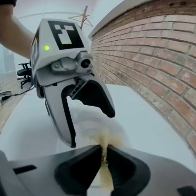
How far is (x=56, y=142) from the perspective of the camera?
0.441ft

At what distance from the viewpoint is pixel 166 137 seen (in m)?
0.180

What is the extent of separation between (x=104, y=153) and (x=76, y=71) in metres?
0.140

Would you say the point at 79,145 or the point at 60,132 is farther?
the point at 79,145

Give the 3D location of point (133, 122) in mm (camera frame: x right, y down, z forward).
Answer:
(124, 83, 228)

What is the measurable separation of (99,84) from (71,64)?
0.228ft

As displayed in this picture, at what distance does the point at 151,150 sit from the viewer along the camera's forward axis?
0.141 m

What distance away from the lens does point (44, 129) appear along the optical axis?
15.2 centimetres

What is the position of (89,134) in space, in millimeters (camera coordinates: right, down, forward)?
(-22, 88, 165)

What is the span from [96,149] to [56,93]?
3.77 inches

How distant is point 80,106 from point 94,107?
0.049 meters

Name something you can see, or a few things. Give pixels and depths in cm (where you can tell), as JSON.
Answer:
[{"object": "yellow-brown sponge", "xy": [104, 141]}, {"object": "plate", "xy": [86, 118], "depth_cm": 20.8}]

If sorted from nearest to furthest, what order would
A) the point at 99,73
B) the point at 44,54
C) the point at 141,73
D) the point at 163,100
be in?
1. the point at 44,54
2. the point at 163,100
3. the point at 141,73
4. the point at 99,73

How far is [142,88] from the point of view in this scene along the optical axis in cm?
42.3

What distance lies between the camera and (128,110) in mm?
283

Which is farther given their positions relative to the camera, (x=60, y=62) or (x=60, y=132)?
(x=60, y=62)

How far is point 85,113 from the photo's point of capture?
22.6 centimetres

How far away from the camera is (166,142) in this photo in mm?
161
